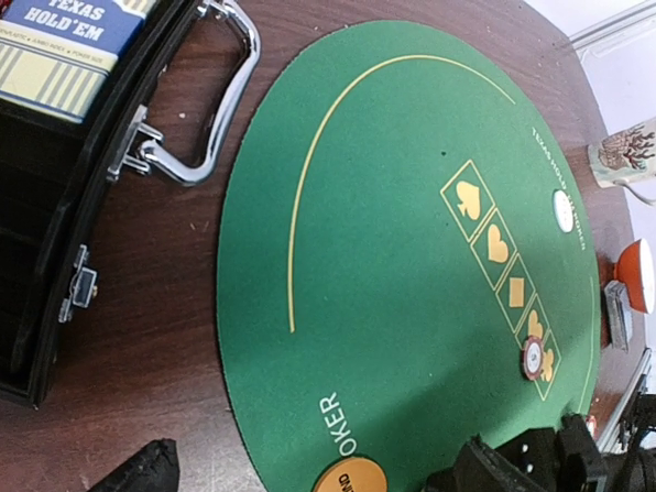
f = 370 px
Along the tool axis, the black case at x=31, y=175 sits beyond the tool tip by 6 cm.
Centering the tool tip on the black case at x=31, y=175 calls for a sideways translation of 12 cm to the left.
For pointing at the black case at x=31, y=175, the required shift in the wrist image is up.
